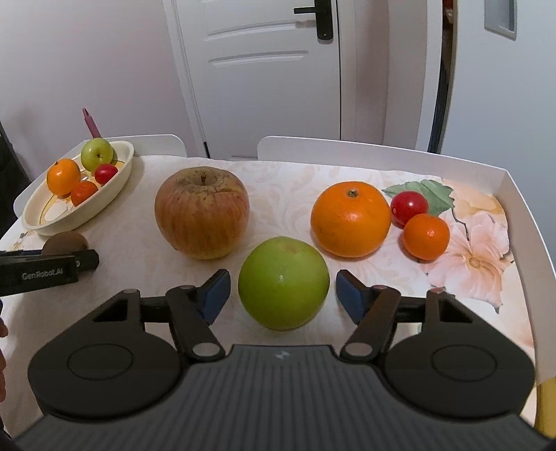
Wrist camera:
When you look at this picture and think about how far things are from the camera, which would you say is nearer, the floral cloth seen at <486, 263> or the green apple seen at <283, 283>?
The green apple.
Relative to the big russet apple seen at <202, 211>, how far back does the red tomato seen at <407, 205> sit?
Approx. 0.033 m.
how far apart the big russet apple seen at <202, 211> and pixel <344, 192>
Approx. 0.097 m.
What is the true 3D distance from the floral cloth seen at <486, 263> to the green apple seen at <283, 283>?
Approx. 0.175 m.
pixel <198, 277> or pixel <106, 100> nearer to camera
Pixel <198, 277>.
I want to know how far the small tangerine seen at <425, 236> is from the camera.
Approx. 0.164 m.
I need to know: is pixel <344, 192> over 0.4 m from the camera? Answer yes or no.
No.
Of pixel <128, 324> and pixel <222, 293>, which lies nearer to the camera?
Pixel <128, 324>.
